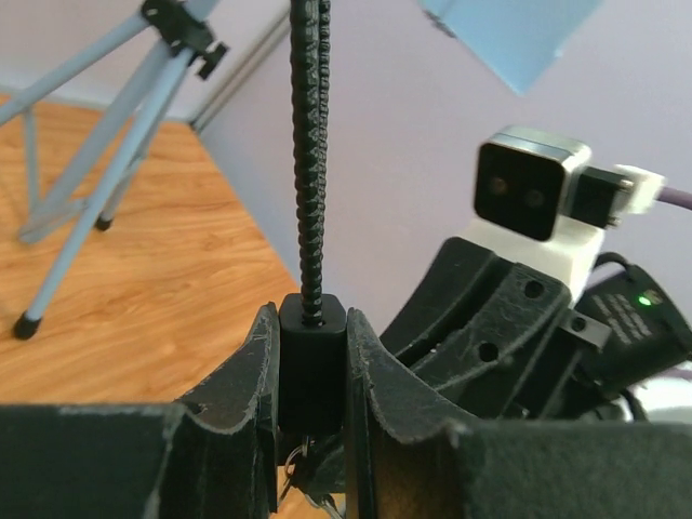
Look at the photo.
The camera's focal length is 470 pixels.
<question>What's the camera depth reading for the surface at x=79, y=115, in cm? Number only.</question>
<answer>69.4</answer>
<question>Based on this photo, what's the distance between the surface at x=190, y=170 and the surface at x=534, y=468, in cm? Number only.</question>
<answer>88.1</answer>
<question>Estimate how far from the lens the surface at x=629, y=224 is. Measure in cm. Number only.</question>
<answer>72.5</answer>
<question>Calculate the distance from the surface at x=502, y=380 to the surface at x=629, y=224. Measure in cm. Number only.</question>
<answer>66.4</answer>
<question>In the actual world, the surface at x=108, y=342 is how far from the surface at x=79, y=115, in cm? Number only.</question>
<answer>39.6</answer>
